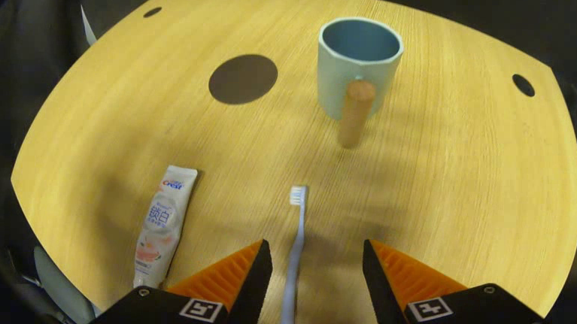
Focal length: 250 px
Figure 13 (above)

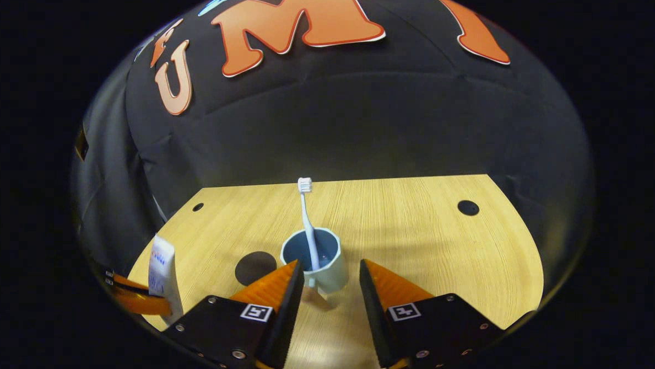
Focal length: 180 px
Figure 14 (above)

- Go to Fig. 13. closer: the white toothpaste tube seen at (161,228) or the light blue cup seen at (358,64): the light blue cup
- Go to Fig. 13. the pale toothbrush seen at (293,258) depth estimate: 0.197m
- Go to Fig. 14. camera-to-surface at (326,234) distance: 0.222m
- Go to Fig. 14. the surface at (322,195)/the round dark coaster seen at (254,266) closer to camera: the round dark coaster seen at (254,266)
